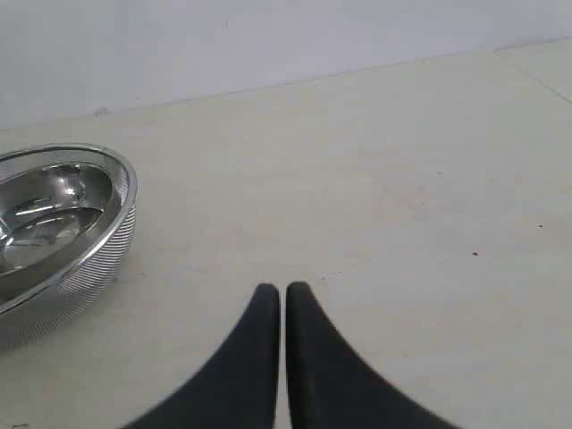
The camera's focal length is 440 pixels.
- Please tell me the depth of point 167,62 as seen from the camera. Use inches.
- ~24.9 inches
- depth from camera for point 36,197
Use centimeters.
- ~39.7 centimeters
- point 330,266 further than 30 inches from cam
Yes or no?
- No
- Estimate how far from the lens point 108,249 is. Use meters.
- ~0.314 meters
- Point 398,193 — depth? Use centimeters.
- ~42.0 centimeters
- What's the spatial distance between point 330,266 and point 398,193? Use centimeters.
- ~11.3 centimeters
